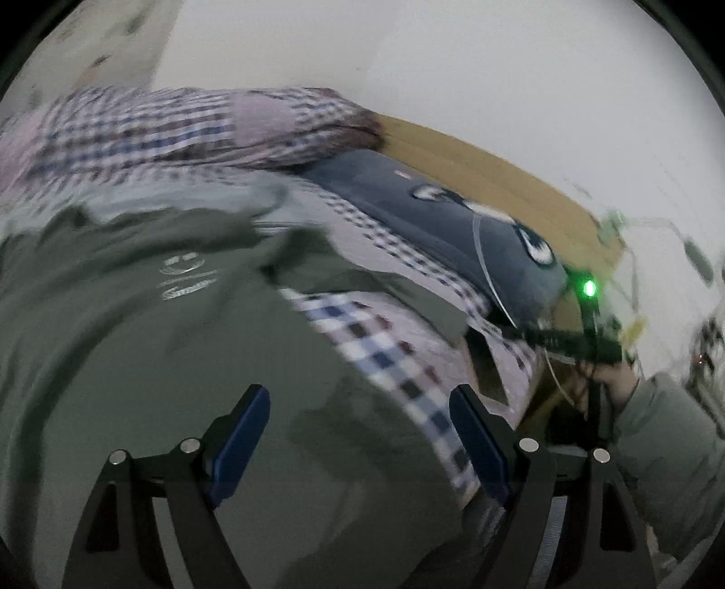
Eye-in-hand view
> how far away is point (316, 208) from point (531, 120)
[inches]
About 34.3 in, straight-line.
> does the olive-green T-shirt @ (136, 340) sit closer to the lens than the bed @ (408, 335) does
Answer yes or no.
Yes.
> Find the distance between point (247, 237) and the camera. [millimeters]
Roughly 397 mm from the viewpoint.
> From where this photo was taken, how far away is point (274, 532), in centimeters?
Estimated at 13.8 cm.
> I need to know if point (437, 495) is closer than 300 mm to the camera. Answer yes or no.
Yes.
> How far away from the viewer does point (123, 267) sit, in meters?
Close to 0.255 m.
